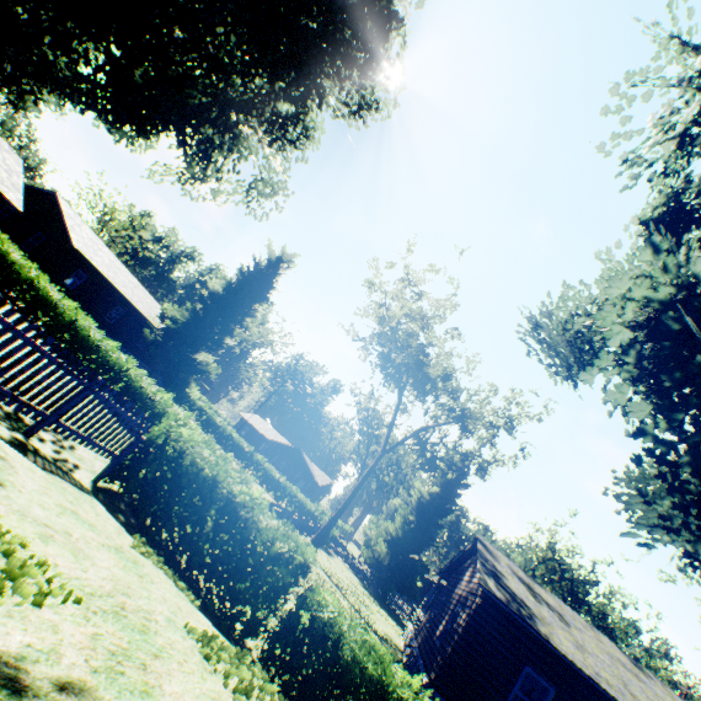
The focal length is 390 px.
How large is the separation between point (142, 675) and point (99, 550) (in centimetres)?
227

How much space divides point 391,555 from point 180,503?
3260 centimetres

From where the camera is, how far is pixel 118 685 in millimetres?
2456

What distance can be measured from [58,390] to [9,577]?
225 inches

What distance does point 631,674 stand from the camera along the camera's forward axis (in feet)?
45.5

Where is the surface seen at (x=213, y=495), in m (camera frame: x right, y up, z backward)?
(-3.00, -3.19, -8.66)

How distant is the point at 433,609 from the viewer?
2045cm

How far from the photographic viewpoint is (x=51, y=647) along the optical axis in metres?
2.33

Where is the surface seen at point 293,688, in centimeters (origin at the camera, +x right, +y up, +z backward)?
(-98, -584, -668)

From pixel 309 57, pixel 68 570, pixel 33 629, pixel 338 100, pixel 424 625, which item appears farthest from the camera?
pixel 424 625

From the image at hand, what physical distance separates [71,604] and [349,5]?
18384mm

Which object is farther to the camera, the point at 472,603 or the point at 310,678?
the point at 472,603

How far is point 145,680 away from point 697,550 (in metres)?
11.4

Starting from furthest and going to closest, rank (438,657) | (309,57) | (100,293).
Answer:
(100,293), (309,57), (438,657)

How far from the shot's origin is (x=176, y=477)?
902 cm

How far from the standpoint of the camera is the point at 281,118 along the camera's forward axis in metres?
15.8

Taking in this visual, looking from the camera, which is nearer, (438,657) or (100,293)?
(438,657)

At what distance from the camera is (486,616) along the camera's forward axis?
43.1 ft

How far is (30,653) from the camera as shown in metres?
2.16

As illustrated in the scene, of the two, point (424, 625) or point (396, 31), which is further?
point (424, 625)

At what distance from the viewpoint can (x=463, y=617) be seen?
14.0m

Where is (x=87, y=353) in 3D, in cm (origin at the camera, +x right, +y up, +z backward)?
(-1255, -19, -1924)

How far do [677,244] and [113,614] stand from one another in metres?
15.0
